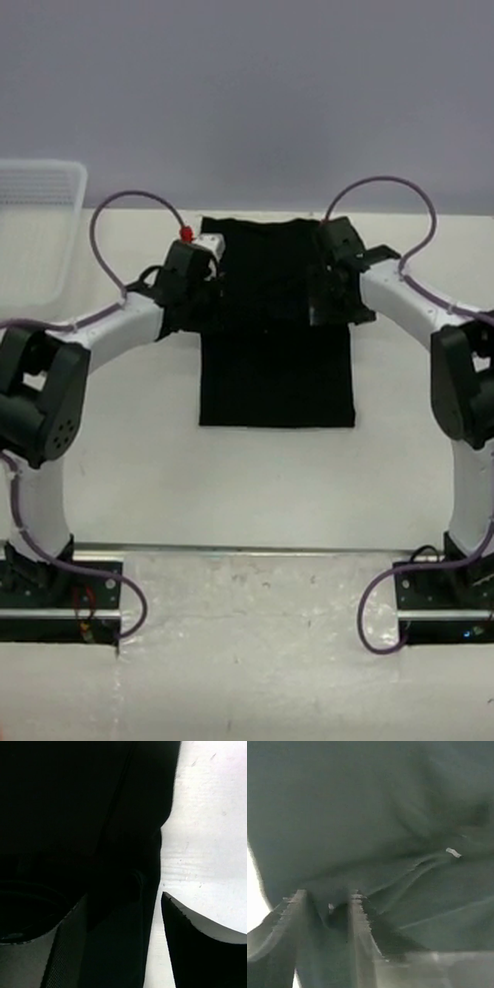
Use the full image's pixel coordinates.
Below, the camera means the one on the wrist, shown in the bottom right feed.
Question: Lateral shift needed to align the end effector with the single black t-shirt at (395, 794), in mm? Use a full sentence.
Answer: The left/right displacement of the single black t-shirt at (395, 794) relative to the tool tip is 43 mm right.

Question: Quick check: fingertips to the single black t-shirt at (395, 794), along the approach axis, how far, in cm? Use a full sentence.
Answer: The fingertips would come level with the single black t-shirt at (395, 794) after a forward move of 7.0 cm.

